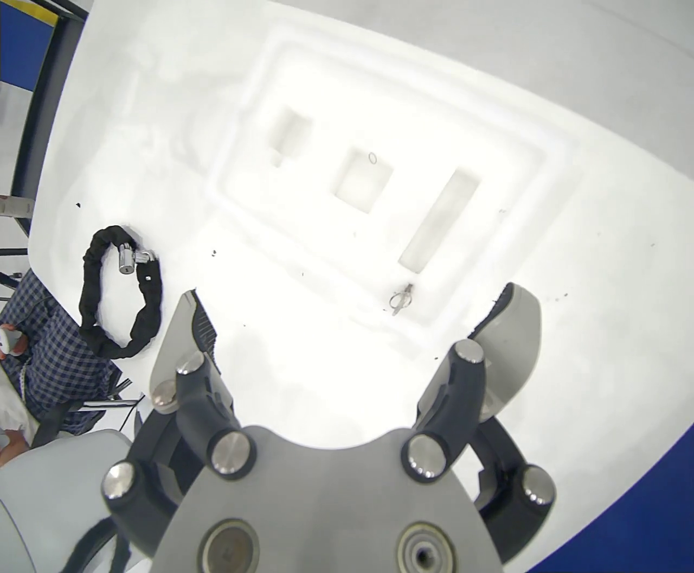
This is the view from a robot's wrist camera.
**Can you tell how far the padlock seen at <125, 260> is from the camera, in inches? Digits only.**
14.1

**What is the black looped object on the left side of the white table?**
It looks like a fabric-covered chain lock.

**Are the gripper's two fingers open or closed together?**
They are open, with a wide gap between them.

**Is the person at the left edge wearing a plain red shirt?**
No, the clothing that shows there is dark blue and checked.

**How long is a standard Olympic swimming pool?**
A standard Olympic swimming pool is 50 metres long.

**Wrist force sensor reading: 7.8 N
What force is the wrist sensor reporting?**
The wrist sensor is reporting 7.8 N.

